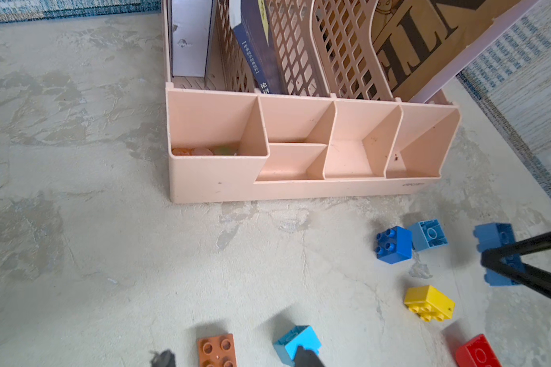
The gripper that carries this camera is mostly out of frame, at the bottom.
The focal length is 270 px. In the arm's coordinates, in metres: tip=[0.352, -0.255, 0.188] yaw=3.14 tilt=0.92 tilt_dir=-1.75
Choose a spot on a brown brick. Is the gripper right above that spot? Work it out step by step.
Brown brick: at (217, 358)
Where the gripper would land: (202, 352)
Error right in the image ≈ 0.013 m
Error up in the image ≈ -0.004 m
Image right, in the arm's axes = (cos(yaw), sin(yaw)) = (cos(3.14), sin(3.14)) = (-1.000, 0.002)
Image up, in the arm's axes = (-sin(yaw), cos(yaw)) = (-0.002, -1.000)
Move = error right × image right + error up × image up = 0.013 × (-1.000, 0.002) + (-0.004) × (-0.002, -1.000) = (-0.013, 0.004) m
Target = tip + move = (0.352, -0.255) + (-0.013, 0.004) = (0.339, -0.251) m
Length of the move = √((-0.013)² + 0.004²) = 0.014 m
Lined up (within 0.02 m)? 0.014 < 0.02, so yes
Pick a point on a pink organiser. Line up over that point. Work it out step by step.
Pink organiser: at (284, 191)
Where the gripper would land: (202, 352)
Error right in the image ≈ 0.079 m
Error up in the image ≈ 0.145 m
Image right, in the arm's axes = (cos(yaw), sin(yaw)) = (cos(3.14), sin(3.14)) = (-1.000, 0.002)
Image up, in the arm's axes = (-sin(yaw), cos(yaw)) = (-0.002, -1.000)
Move = error right × image right + error up × image up = 0.079 × (-1.000, 0.002) + 0.145 × (-0.002, -1.000) = (-0.079, -0.145) m
Target = tip + move = (0.352, -0.255) + (-0.079, -0.145) = (0.273, -0.400) m
Length of the move = √((-0.079)² + (-0.145)²) = 0.165 m
Lined up before the move (within 0.02 m)? 0.165 ≥ 0.02, so no
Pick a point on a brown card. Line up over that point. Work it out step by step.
Brown card: at (441, 30)
Where the gripper would land: (202, 352)
Error right in the image ≈ 0.212 m
Error up in the image ≈ 0.269 m
Image right, in the arm's axes = (cos(yaw), sin(yaw)) = (cos(3.14), sin(3.14)) = (-1.000, 0.002)
Image up, in the arm's axes = (-sin(yaw), cos(yaw)) = (-0.002, -1.000)
Move = error right × image right + error up × image up = 0.212 × (-1.000, 0.002) + 0.269 × (-0.002, -1.000) = (-0.213, -0.269) m
Target = tip + move = (0.352, -0.255) + (-0.213, -0.269) = (0.139, -0.524) m
Length of the move = √((-0.213)² + (-0.269)²) = 0.343 m
Lined up before the move (within 0.02 m)? 0.343 ≥ 0.02, so no
